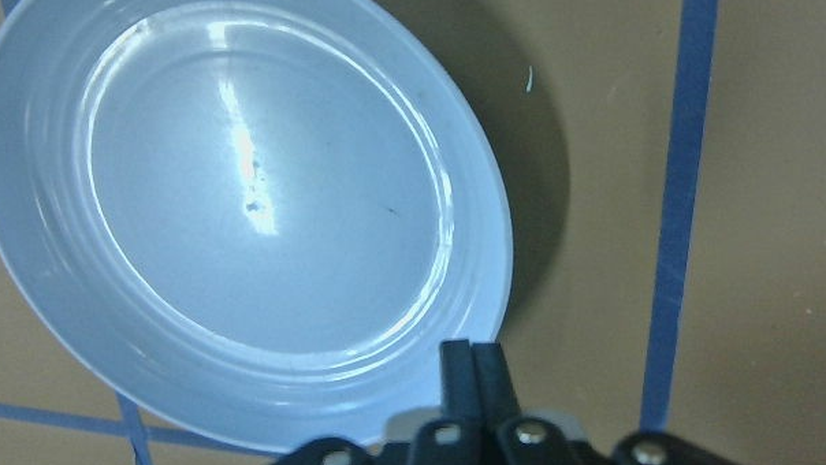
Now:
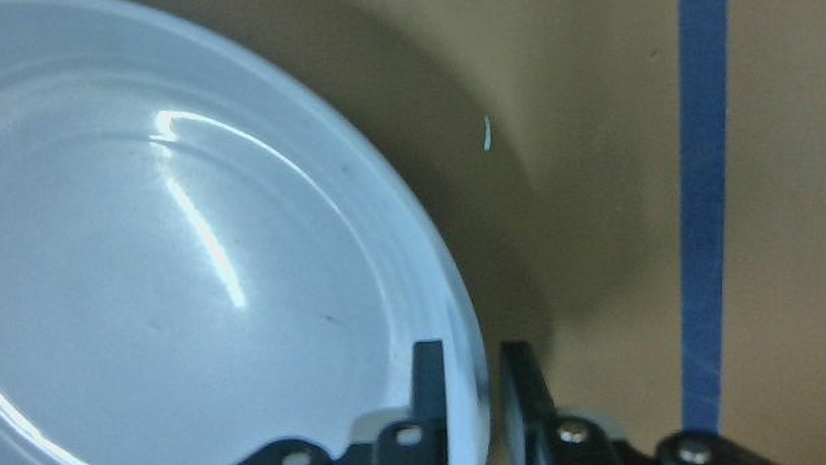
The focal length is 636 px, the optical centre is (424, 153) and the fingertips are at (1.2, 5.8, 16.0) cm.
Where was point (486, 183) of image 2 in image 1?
[525, 117]
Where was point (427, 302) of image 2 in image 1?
[470, 204]
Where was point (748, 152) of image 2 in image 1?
[722, 111]
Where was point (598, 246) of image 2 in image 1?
[602, 173]
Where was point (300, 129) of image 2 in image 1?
[392, 59]
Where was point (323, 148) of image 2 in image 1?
[407, 76]
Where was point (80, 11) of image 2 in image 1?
out of view
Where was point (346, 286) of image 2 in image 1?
[408, 187]
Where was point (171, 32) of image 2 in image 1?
out of view
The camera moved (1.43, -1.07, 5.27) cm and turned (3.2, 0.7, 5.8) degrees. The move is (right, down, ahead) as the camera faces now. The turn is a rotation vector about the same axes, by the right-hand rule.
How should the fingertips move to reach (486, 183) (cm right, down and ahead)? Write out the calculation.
Same point in image 1: (525, 117)
Lens distortion: small
Without the rotation = (525, 117) rotated by (-3.2, -0.7, -5.8) degrees = (515, 143)
Parallax in y = 143 - 183 = -40 px
Pixels from centre = 143 - 153 = -10 px
Depth = (focal length × move down - pixels from centre × move ahead) / parallax = (636 × (-1.07) - (-10) × 5.27) / (-40) = (-680.52 - (-52.7)) / (-40) = -627.82 / (-40) = 15.7 cm
Right of the camera = (x - centre x) × depth / focal length = (486 - 424) × 15.7 / 636 = 1.5 cm
Down from the camera = (y - centre y) × depth / focal length = (183 - 153) × 15.7 / 636 = 0.7 cm
From the fingertips = (right, down, depth) - fingertips = (1.5, 0.7, 15.7) - (1.2, 5.8, 16.0) = (0.3, -5.1, -0.3) cm
Would the fingertips close on that exact spot? no
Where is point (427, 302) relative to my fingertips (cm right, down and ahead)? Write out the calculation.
Same point in image 1: (470, 204)
Lens distortion: small
Without the rotation = (470, 204) rotated by (-3.2, -0.7, -5.8) degrees = (469, 235)
Parallax in y = 235 - 302 = -67 px
Pixels from centre = 235 - 153 = 82 px
Depth = (focal length × move down - pixels from centre × move ahead) / parallax = (636 × (-1.07) - 82 × 5.27) / (-67) = (-680.52 - 432.14) / (-67) = -1112.66 / (-67) = 16.6 cm
Right of the camera = (x - centre x) × depth / focal length = (427 - 424) × 16.6 / 636 = 0.1 cm
Down from the camera = (y - centre y) × depth / focal length = (302 - 153) × 16.6 / 636 = 3.9 cm
From the fingertips = (right, down, depth) - fingertips = (0.1, 3.9, 16.6) - (1.2, 5.8, 16.0) = (-1.1, -1.9, 0.6) cm
Would the fingertips close on that exact spot? no
